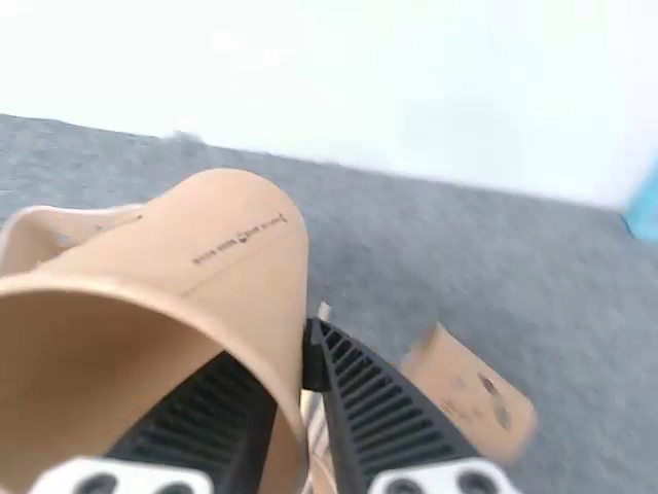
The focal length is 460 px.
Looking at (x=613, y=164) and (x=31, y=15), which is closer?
(x=31, y=15)

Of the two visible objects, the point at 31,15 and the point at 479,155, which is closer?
the point at 31,15

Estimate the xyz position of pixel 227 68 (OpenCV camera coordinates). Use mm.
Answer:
(-113, -183, 475)

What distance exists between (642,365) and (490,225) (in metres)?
0.215

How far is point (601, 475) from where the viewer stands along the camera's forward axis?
43.1cm

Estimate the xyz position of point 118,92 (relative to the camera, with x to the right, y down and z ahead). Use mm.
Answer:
(-241, -170, 510)

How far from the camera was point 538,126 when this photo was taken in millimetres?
517

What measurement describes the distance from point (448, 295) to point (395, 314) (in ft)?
0.216

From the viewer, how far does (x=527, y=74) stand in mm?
465

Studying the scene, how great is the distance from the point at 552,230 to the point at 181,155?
454mm

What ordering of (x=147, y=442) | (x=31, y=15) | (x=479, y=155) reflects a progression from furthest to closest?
(x=479, y=155) > (x=31, y=15) > (x=147, y=442)

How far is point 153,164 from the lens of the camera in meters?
0.540

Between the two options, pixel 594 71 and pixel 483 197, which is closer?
pixel 594 71

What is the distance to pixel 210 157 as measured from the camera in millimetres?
554

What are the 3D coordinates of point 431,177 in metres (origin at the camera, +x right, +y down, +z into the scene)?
(0.117, -0.089, 0.588)

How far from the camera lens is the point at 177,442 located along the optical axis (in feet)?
0.275

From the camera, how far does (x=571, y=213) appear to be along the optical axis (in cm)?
58.0

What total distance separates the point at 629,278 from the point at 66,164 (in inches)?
26.19

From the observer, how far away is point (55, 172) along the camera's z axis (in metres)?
0.524

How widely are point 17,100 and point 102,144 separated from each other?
0.103 meters

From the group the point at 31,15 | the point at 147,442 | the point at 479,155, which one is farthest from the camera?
the point at 479,155

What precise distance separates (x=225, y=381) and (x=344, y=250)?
0.420m

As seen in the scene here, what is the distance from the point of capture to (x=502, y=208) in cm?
57.1
